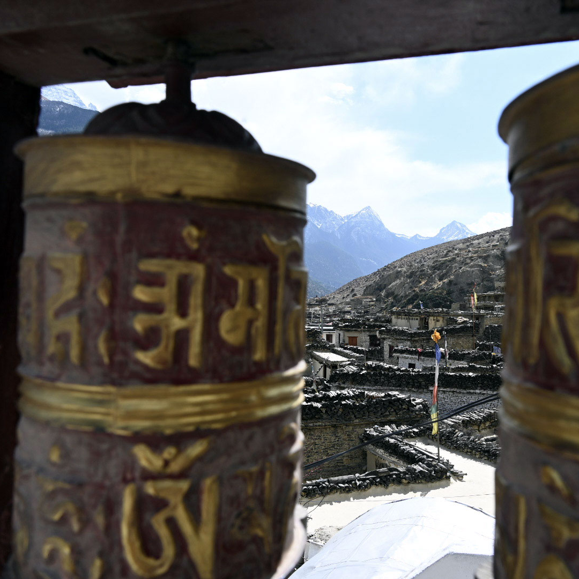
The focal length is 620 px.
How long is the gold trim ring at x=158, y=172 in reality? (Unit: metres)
It's about 0.198 m long.
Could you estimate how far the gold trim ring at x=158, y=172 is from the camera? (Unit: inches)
Roughly 16.1 in.
